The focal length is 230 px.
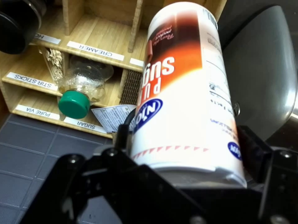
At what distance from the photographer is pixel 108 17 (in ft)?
1.269

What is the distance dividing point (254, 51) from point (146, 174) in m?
0.278

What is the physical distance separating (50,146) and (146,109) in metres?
0.330

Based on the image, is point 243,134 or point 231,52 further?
point 231,52

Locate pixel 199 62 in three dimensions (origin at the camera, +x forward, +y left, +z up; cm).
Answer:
(17.9, -3.9, 3.9)

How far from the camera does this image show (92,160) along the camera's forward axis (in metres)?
0.119

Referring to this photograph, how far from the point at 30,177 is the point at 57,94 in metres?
0.154

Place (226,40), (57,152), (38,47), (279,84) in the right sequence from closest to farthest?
(279,84) < (38,47) < (226,40) < (57,152)

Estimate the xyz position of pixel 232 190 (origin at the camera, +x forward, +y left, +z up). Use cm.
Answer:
(9.7, -3.5, -3.3)

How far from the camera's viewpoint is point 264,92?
0.882 ft

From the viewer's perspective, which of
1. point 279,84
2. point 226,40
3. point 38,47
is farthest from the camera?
point 226,40

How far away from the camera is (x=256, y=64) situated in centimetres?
29.5

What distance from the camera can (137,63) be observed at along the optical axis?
1.104 ft

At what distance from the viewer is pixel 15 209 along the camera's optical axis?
35.7cm

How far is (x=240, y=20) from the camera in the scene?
36.8 centimetres

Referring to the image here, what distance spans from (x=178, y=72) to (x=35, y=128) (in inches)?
14.39

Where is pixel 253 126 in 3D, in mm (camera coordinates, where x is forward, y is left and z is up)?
(271, -122, -18)

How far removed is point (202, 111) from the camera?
14.9 centimetres

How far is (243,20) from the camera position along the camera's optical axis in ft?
1.197

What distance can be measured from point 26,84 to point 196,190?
35.2 cm

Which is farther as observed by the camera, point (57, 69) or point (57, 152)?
point (57, 152)

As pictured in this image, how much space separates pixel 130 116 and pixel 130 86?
0.192ft

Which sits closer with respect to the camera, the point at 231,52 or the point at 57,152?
the point at 231,52
